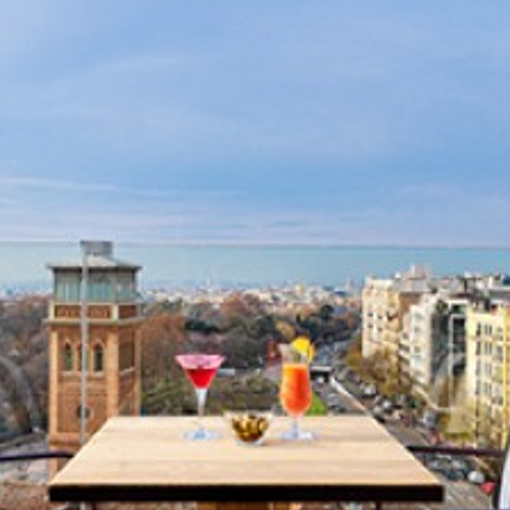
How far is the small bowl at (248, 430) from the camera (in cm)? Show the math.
Opposite edges: (227, 421), (271, 421)
Physical size: about 10.1 cm
Apparent size = 271 - 227 = 44 px
Focal length: about 750 px
Distance = focal length * physical size / apparent size = 750 * 10.1 / 44 = 172.2 cm
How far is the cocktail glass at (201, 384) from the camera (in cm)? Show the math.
Opposite edges: (199, 353), (199, 439)
Physical size: about 22.4 cm
Apparent size = 439 - 353 = 86 px
Distance = focal length * physical size / apparent size = 750 * 22.4 / 86 = 195.3 cm
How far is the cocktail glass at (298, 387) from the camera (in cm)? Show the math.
Opposite edges: (298, 335), (297, 440)
Physical size: about 26.5 cm
Apparent size = sqrt((298 - 297)^2 + (440 - 335)^2) = 105 px
Distance = focal length * physical size / apparent size = 750 * 26.5 / 105 = 189.3 cm
